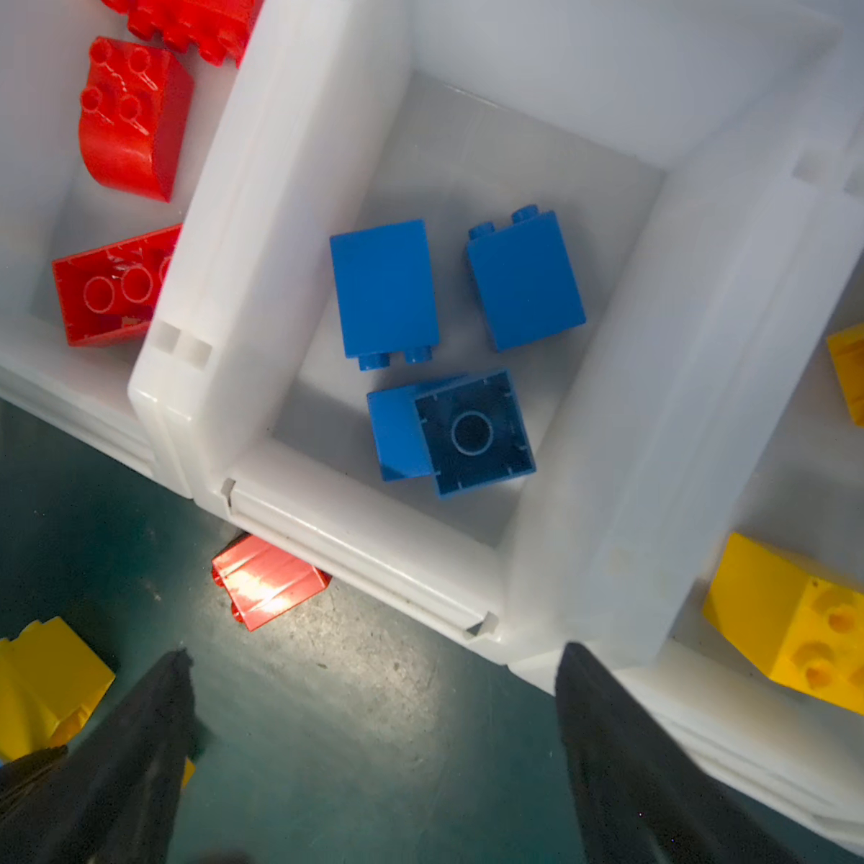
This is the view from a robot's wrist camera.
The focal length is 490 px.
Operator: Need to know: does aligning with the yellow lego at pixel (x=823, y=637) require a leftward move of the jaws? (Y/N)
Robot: N
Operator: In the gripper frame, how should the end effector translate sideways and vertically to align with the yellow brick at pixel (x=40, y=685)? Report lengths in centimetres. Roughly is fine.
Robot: left: 13 cm, down: 10 cm
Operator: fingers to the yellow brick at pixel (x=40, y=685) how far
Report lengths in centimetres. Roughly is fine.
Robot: approximately 18 cm
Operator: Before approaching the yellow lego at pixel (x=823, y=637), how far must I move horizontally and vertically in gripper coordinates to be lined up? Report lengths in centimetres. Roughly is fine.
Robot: right: 14 cm, down: 3 cm
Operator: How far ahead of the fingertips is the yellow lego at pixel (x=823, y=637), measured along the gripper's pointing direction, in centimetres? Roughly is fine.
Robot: approximately 3 cm
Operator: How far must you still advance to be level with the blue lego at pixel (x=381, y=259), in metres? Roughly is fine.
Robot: approximately 0.10 m
